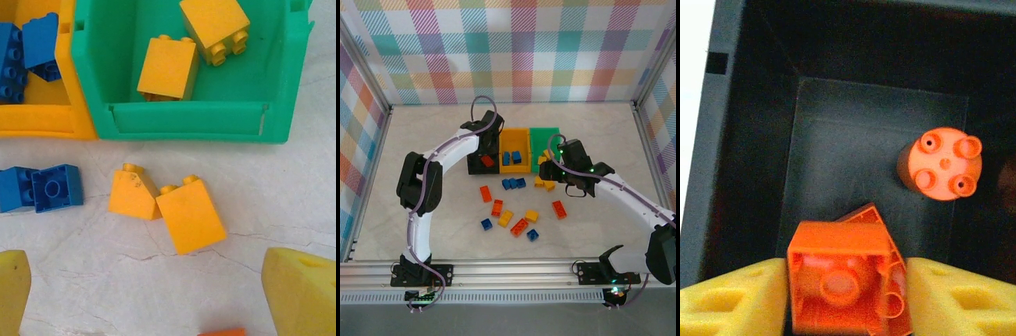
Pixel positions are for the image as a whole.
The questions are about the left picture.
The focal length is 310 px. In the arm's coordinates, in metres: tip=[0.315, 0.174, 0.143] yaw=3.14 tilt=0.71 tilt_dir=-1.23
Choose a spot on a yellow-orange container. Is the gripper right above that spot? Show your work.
Yellow-orange container: at (19, 121)
Spot straight below the gripper: (190, 238)
Offset right in the image ≈ -0.119 m
Offset up in the image ≈ 0.082 m
Image right, in the arm's axes = (cos(yaw), sin(yaw)) = (cos(3.14), sin(3.14)) = (-1.000, 0.002)
Image up, in the arm's axes = (-sin(yaw), cos(yaw)) = (-0.002, -1.000)
Move = offset right * image right + offset up * image up = -0.119 * (-1.000, 0.002) + 0.082 * (-0.002, -1.000) = (0.119, -0.082) m
Target = tip + move = (0.315, 0.174) + (0.119, -0.082) = (0.434, 0.092) m
Distance to move = sqrt(0.119^2 + (-0.082)^2) = 0.145 m
Lined up (within 0.02 m)? 0.145 >= 0.02, so no
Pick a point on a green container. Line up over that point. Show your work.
Green container: at (190, 121)
Spot straight below the gripper: (190, 238)
Offset right in the image ≈ 0.005 m
Offset up in the image ≈ 0.070 m
Image right, in the arm's axes = (cos(yaw), sin(yaw)) = (cos(3.14), sin(3.14)) = (-1.000, 0.002)
Image up, in the arm's axes = (-sin(yaw), cos(yaw)) = (-0.002, -1.000)
Move = offset right * image right + offset up * image up = 0.005 * (-1.000, 0.002) + 0.070 * (-0.002, -1.000) = (-0.005, -0.070) m
Target = tip + move = (0.315, 0.174) + (-0.005, -0.070) = (0.310, 0.104) m
Distance to move = sqrt((-0.005)^2 + (-0.070)^2) = 0.070 m
Lined up before the move (within 0.02 m)? 0.070 >= 0.02, so no
